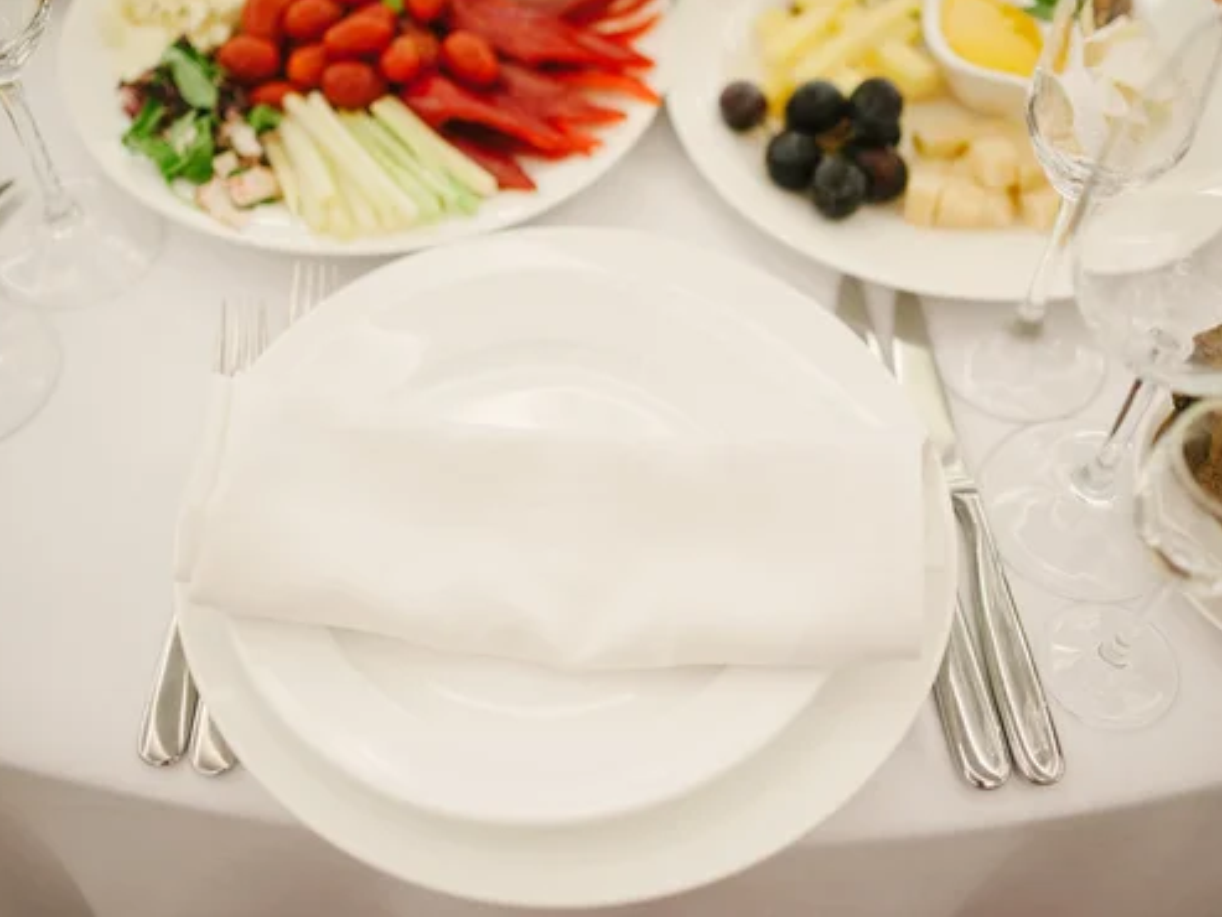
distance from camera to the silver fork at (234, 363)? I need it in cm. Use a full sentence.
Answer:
The silver fork at (234, 363) has a depth from the camera of 65.2 centimetres.
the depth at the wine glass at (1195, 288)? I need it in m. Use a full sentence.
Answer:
Measured from the camera, the wine glass at (1195, 288) is 0.607 metres away.
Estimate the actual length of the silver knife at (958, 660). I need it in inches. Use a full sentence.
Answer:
Measured along its longest side, the silver knife at (958, 660) is about 7.1 inches.
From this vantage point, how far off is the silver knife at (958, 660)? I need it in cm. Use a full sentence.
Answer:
From the lens, the silver knife at (958, 660) is about 57.3 centimetres away.
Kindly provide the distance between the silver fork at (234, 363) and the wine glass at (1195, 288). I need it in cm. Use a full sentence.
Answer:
Measured in 3D, the distance from the silver fork at (234, 363) to the wine glass at (1195, 288) is 36.7 centimetres.
